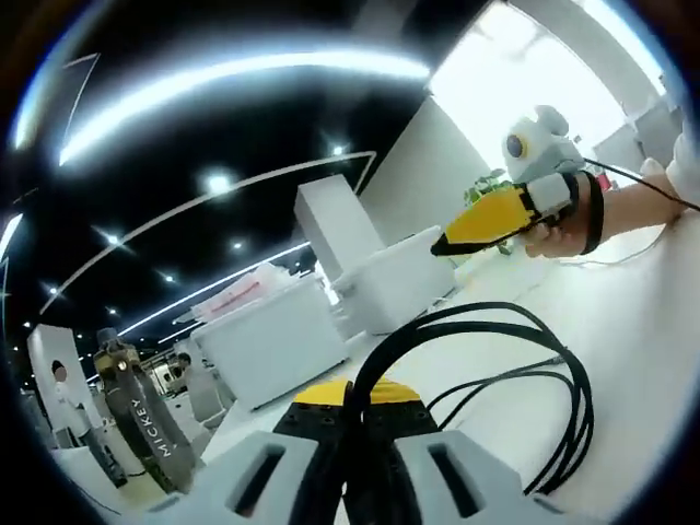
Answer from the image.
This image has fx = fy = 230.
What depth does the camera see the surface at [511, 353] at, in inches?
The camera is 9.3 in from the surface at [511, 353].
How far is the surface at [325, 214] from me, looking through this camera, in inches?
Roughly 122.4 in from the viewpoint.
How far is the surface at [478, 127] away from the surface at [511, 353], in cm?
Just about 277.6 cm.
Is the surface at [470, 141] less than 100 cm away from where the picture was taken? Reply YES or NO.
NO
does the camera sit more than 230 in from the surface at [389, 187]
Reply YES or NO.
NO
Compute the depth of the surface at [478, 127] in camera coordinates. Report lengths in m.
Depth: 2.052 m.
